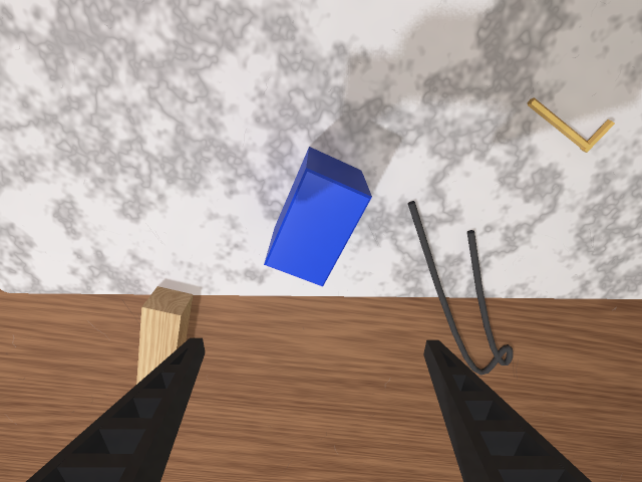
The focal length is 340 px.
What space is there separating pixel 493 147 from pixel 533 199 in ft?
0.180

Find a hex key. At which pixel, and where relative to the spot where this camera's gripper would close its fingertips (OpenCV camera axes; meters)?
(567,129), offset (0.167, -0.116, 0.093)

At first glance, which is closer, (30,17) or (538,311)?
(30,17)

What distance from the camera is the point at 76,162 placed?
241 mm

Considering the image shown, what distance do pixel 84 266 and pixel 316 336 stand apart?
0.206 meters

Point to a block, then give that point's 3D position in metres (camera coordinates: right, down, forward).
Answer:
(318,217), at (-0.001, -0.014, 0.197)

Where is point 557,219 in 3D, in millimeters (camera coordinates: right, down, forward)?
(182, -17, 262)

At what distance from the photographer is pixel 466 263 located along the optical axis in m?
0.280

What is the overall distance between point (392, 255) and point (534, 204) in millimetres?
112

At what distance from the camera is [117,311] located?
30.2 cm

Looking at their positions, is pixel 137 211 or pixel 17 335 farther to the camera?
pixel 17 335

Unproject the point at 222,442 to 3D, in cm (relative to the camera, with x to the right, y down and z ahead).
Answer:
(-11.3, 23.0, 38.8)

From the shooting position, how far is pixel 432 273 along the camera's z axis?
0.278 meters

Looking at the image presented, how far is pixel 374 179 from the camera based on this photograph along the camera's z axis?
24.7 centimetres

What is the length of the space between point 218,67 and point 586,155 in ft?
0.847

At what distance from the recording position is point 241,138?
0.766 ft

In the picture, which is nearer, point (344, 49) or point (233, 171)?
point (344, 49)

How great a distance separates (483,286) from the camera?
290 millimetres

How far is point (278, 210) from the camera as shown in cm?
25.8
